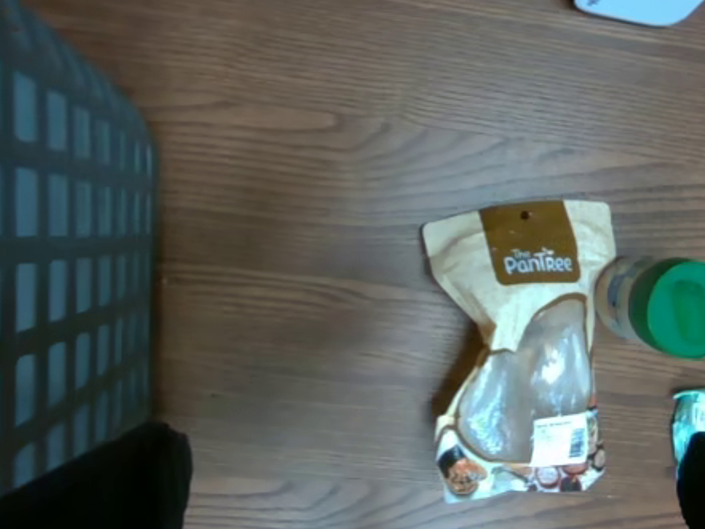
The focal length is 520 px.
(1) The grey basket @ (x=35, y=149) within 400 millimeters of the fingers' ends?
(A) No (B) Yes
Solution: (B)
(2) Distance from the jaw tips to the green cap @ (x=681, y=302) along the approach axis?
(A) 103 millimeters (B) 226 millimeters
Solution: (B)
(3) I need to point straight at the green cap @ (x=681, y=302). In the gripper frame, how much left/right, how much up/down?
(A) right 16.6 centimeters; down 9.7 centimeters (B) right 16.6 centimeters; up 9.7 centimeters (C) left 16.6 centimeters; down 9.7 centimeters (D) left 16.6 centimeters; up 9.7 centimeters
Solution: (A)
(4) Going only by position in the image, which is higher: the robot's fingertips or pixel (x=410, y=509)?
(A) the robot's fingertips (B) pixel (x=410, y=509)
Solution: (A)
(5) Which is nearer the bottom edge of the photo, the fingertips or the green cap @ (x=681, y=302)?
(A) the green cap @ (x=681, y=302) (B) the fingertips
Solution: (B)
